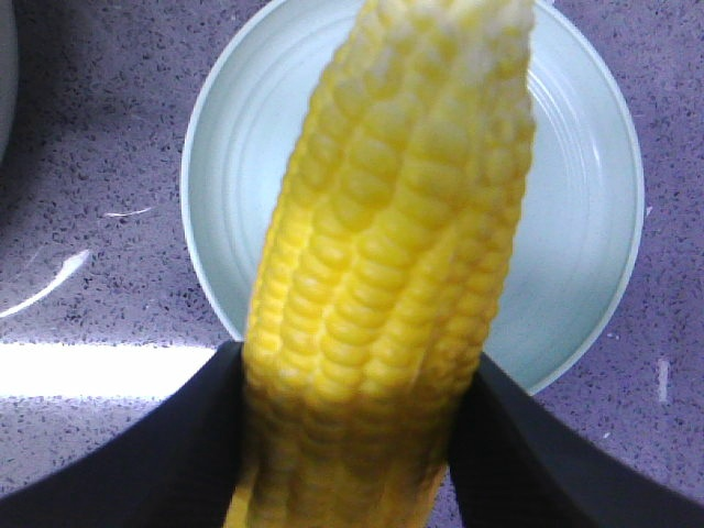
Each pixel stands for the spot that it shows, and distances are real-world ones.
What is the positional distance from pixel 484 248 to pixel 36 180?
0.730 ft

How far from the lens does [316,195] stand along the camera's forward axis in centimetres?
8.8

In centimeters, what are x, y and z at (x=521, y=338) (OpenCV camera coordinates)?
(7.6, 4.1, 24.9)

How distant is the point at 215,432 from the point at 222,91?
0.18 meters

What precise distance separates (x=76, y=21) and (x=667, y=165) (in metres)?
0.29

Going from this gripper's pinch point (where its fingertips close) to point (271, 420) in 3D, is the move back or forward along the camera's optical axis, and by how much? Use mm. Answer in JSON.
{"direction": "back", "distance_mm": 23}

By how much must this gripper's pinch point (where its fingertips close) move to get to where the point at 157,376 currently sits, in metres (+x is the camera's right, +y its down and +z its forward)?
(-0.086, 0.027, 0.123)

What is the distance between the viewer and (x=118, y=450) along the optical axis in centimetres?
7.5

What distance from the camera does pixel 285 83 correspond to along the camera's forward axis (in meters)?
0.24

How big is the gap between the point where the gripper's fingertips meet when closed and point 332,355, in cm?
3.0

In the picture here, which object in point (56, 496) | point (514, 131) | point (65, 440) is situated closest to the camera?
point (56, 496)

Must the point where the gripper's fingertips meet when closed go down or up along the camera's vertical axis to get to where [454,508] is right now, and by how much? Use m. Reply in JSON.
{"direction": "down", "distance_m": 0.085}

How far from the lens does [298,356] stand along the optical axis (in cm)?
9.5

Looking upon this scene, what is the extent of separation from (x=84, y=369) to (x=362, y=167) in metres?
0.21

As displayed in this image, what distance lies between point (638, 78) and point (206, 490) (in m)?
0.29

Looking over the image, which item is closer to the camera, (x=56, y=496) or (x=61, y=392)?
(x=56, y=496)

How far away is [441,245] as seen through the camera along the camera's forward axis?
0.09 meters

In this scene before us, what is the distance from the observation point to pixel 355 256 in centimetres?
8.7

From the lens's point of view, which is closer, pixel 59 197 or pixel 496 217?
pixel 496 217

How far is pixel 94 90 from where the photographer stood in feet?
0.81

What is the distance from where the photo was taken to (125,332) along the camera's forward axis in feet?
0.80

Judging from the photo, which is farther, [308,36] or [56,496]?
[308,36]

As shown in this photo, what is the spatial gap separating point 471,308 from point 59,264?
8.22 inches

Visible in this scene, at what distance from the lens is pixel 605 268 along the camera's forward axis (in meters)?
0.24

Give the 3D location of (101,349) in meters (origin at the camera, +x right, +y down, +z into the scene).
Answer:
(-0.110, 0.044, 0.242)

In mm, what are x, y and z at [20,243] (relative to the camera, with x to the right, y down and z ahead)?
(-144, -2, 240)

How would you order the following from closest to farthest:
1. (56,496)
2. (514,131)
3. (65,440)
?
(56,496), (514,131), (65,440)
